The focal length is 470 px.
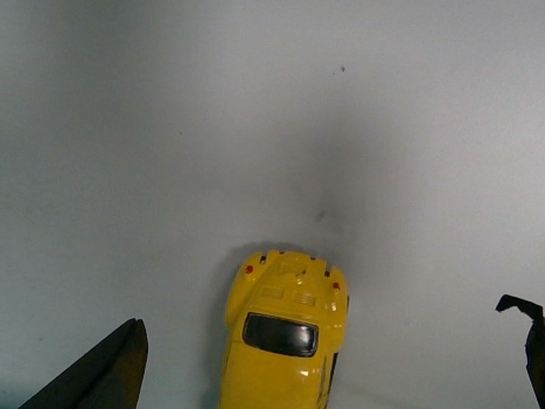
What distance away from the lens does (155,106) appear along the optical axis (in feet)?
0.598

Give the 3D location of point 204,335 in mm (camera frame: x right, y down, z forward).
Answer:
(-29, 57, 199)

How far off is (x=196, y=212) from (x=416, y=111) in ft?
0.300

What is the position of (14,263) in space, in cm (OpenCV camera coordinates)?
(-11.6, 2.7, 21.1)

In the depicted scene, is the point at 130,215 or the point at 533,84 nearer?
the point at 533,84

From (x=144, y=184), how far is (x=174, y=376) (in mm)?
88

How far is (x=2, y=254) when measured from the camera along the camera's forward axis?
0.211 meters

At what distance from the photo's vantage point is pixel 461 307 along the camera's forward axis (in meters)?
0.177

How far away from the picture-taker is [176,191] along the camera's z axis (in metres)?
0.188

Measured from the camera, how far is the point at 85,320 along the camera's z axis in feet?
0.702

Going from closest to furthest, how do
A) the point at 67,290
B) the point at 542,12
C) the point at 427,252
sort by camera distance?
the point at 542,12, the point at 427,252, the point at 67,290

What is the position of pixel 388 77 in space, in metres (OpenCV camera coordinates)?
(0.040, -0.043, 0.161)

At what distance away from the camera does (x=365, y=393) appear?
7.60 inches

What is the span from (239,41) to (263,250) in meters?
0.078

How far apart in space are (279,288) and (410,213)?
0.056 meters

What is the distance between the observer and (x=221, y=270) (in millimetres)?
191

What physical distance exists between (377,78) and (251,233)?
7.4 cm

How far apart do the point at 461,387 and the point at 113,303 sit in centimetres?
15.4

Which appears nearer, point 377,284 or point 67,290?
point 377,284

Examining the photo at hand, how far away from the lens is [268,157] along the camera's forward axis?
175 mm

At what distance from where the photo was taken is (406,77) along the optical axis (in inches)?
6.29

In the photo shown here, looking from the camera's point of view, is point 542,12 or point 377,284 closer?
point 542,12

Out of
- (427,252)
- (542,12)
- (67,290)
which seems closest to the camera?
(542,12)
